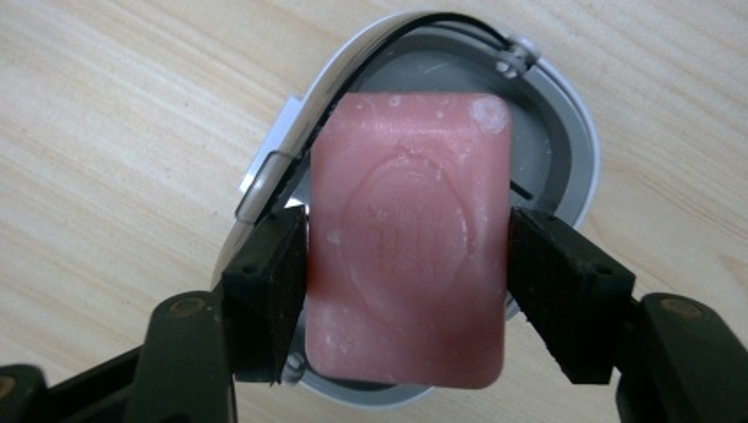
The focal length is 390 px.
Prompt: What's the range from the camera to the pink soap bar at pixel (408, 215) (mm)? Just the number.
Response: 90

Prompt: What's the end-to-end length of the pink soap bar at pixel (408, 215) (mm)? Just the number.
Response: 70

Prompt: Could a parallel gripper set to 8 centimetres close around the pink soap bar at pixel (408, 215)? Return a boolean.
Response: True

